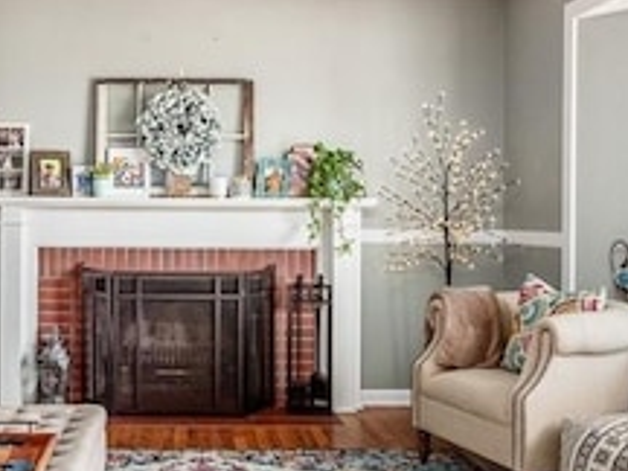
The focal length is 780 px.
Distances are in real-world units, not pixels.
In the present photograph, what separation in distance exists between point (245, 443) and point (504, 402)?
1.38 m

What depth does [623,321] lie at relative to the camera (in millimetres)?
3441

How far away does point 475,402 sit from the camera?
345cm

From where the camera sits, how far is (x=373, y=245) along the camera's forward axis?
4935mm

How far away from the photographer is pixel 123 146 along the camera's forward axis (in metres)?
4.67

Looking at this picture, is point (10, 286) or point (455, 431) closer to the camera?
point (455, 431)

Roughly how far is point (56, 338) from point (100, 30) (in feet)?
6.19

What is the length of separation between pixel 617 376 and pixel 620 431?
0.48 meters

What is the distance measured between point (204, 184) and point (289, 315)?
944 millimetres

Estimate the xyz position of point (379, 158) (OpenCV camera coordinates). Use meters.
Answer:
(0.35, -0.47, 4.95)

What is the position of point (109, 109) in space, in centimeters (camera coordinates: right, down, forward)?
(-128, -78, 465)

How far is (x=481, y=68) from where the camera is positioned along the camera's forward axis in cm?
505

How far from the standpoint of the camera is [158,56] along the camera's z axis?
4693mm

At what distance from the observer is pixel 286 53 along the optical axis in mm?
4841

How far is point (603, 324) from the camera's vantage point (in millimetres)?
3367

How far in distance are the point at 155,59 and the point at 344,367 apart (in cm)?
218

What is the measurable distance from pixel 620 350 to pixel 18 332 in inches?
121

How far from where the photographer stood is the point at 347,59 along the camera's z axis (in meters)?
4.91

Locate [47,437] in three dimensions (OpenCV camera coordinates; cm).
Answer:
(-81, 61, 225)

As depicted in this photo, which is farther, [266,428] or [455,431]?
[266,428]

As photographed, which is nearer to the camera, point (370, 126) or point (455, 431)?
point (455, 431)
